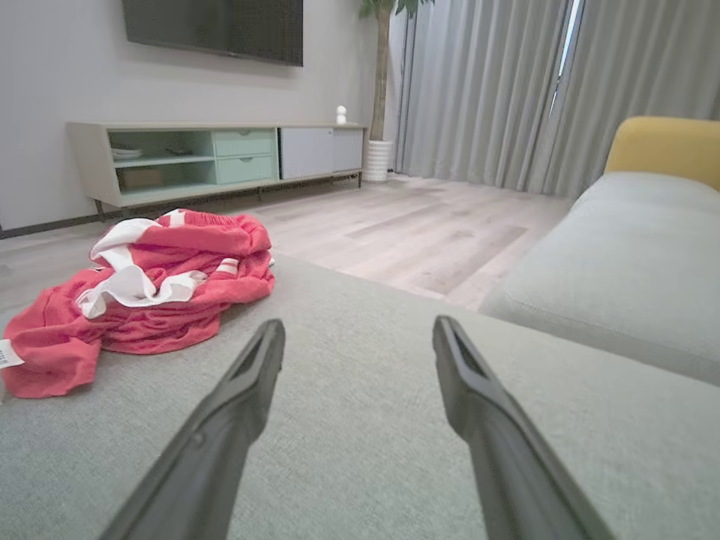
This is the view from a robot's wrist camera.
Operator: From the camera, how far is point 682,82? A rough figure will do.
Robot: 2.7 metres
Operator: What's the camera depth reading for point 521,322? A rough figure will do.
Robot: 0.6 metres
Operator: Range to point 185,163? A rough figure will do.
Robot: 2.2 metres
Operator: Depth to point 272,106, please. A rough figure will do.
Robot: 2.7 metres
Operator: Depth of point 313,181 from the viewer? A rough figure will do.
Robot: 3.4 metres
Operator: Give me the range from the camera to point 630,408. A rough figure will do.
Robot: 0.3 metres
Operator: Depth reading at point 101,507? A rough figure will do.
Robot: 0.2 metres
Operator: dist point 521,322 to point 272,106? A rough figure will do.
Robot: 2.7 metres
